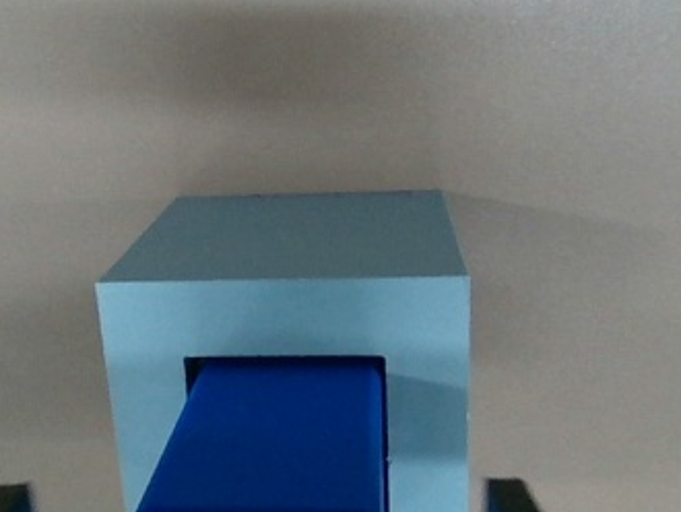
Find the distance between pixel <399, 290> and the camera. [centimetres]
18.9 cm
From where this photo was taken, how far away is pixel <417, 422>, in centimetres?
20.1 cm
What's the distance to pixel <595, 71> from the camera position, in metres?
0.248 m
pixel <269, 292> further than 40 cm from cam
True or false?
false
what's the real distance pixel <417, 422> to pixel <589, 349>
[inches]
4.0 in
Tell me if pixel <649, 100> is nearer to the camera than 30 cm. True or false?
true
